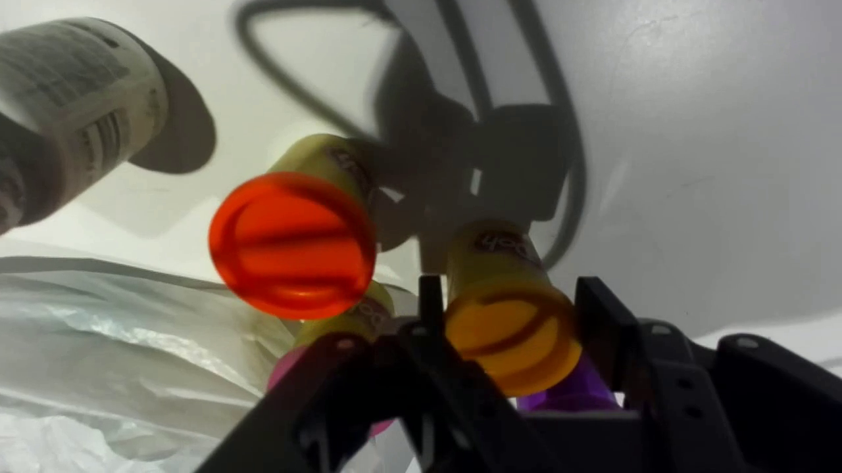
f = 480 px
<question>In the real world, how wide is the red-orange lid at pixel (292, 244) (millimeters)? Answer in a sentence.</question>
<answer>From the image, the width of the red-orange lid at pixel (292, 244) is estimated at 50 mm.</answer>
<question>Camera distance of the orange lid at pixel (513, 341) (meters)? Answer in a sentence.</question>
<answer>The orange lid at pixel (513, 341) appears at a camera distance of 0.163 m.</answer>
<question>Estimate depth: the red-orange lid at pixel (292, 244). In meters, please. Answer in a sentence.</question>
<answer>From the lens, the red-orange lid at pixel (292, 244) is about 0.150 m away.</answer>
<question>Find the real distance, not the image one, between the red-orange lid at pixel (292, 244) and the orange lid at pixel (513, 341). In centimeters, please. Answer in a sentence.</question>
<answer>A straight line from the red-orange lid at pixel (292, 244) to the orange lid at pixel (513, 341) would be 8.0 cm long.</answer>
